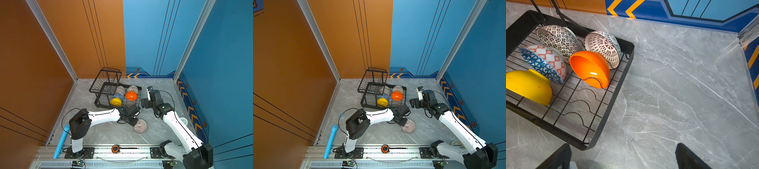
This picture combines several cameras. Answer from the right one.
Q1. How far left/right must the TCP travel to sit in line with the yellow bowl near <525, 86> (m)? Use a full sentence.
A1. Measured left/right from the fingertips, the yellow bowl near <525, 86> sits 0.222 m left.

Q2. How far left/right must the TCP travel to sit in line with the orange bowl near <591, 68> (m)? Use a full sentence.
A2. Measured left/right from the fingertips, the orange bowl near <591, 68> sits 0.100 m left.

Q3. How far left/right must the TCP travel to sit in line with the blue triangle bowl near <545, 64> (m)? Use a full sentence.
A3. Measured left/right from the fingertips, the blue triangle bowl near <545, 64> sits 0.195 m left.

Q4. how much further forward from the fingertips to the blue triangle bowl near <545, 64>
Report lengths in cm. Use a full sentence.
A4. For the fingertips to be even with the blue triangle bowl near <545, 64>, the arm must advance 18.4 cm.

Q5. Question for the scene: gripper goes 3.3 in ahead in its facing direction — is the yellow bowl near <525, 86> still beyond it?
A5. yes

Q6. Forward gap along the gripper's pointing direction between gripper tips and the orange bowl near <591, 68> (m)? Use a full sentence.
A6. The approach depth from the fingertips to the orange bowl near <591, 68> is about 0.228 m.

